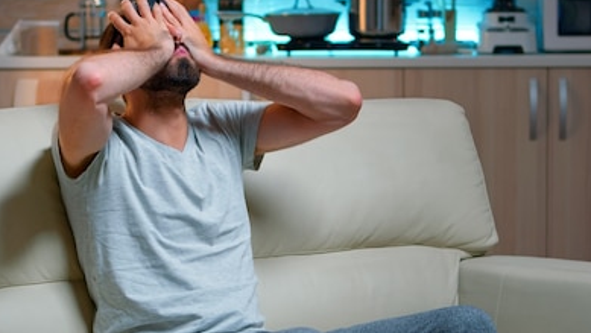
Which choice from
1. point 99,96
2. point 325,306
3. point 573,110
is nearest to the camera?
point 99,96

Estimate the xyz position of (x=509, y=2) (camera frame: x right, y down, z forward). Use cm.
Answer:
(84, -65, 586)

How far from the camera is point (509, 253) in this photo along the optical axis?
5.60m

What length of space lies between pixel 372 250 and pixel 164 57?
76 centimetres

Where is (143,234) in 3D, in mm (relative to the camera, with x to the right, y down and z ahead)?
(-282, 127, 2758)

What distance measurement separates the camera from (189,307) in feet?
8.98

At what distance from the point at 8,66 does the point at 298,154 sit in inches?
101

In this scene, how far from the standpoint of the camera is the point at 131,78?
9.03 feet

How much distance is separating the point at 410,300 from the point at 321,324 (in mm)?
245

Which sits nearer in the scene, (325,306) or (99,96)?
(99,96)

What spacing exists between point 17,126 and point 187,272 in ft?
1.49

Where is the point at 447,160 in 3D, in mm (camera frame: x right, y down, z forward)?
(352, -14, 3445)

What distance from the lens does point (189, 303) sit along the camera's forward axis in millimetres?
2746

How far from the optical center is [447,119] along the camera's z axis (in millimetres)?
3505

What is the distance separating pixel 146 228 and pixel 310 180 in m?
0.58

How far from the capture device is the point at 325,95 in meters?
2.98

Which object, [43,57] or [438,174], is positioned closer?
[438,174]

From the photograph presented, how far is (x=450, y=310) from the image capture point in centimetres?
276

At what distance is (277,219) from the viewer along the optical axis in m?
3.17

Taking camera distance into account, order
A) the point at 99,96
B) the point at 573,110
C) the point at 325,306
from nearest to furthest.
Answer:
the point at 99,96
the point at 325,306
the point at 573,110

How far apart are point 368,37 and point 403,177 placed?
2553mm

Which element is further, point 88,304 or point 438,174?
point 438,174

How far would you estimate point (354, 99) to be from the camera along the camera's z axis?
303 centimetres
